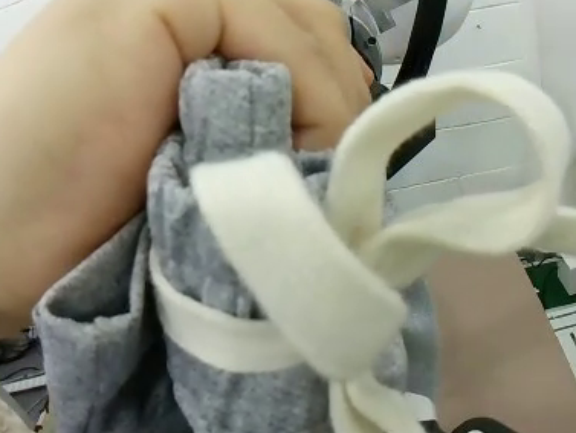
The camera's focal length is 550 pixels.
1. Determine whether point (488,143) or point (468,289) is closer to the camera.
point (468,289)
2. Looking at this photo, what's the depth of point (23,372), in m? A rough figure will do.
2.1
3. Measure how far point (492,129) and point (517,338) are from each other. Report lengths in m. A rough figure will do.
1.2
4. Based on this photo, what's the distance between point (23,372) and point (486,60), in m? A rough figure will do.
2.1
